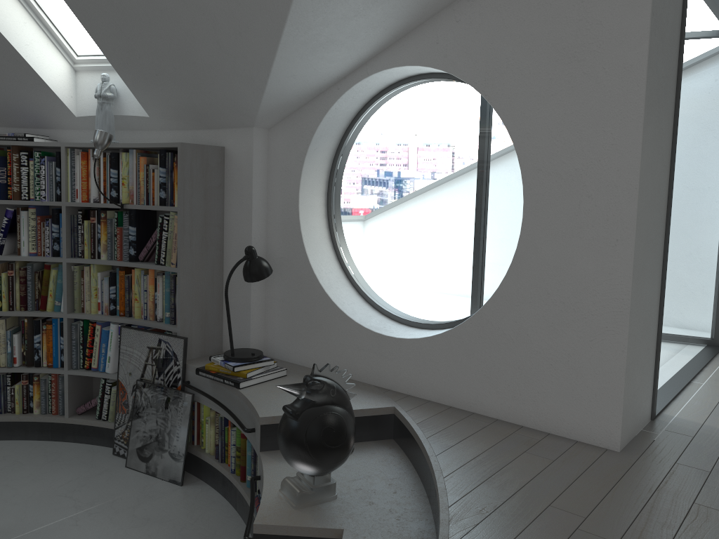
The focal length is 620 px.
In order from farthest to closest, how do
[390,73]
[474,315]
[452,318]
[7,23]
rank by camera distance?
[452,318] > [7,23] > [390,73] > [474,315]

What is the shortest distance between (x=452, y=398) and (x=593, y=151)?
4.64 feet

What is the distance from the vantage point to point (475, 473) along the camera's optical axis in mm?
2462

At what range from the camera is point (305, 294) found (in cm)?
384

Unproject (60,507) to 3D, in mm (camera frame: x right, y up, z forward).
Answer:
(-1654, -1420, 3446)

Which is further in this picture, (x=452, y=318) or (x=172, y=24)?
(x=452, y=318)

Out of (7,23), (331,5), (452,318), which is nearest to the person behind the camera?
(331,5)

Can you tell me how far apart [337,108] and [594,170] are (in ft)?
5.19

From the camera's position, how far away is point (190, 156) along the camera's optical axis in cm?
384

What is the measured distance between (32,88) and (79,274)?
1.26 meters

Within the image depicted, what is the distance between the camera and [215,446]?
371cm

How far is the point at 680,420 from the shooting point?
10.3 ft

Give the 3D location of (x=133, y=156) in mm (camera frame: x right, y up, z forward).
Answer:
(-1460, 608, 4025)

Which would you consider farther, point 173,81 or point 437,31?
point 173,81

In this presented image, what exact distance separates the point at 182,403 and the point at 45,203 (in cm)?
165

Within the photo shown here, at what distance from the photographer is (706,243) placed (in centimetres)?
2418

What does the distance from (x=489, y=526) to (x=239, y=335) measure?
2.36 metres

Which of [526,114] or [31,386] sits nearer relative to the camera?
[526,114]

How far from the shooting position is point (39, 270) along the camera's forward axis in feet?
14.3

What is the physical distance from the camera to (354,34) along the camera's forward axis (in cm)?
312

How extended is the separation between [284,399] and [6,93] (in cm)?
280

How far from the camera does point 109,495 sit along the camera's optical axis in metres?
3.60

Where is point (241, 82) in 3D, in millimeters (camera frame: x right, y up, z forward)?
(-651, 932, 3444)
